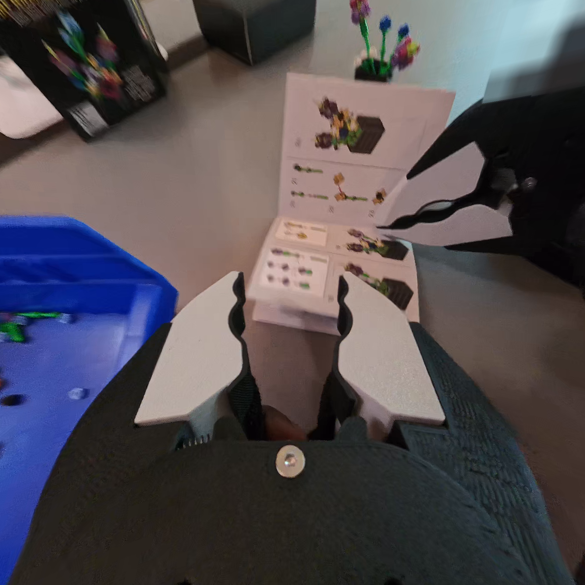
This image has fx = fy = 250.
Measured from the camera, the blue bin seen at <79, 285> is 160 millimeters away.
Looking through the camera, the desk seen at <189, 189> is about 250 millimeters away.
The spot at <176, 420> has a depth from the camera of 61 millimeters.
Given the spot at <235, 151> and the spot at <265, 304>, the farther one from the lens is the spot at <235, 151>.
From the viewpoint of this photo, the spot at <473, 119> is 123 millimeters away.
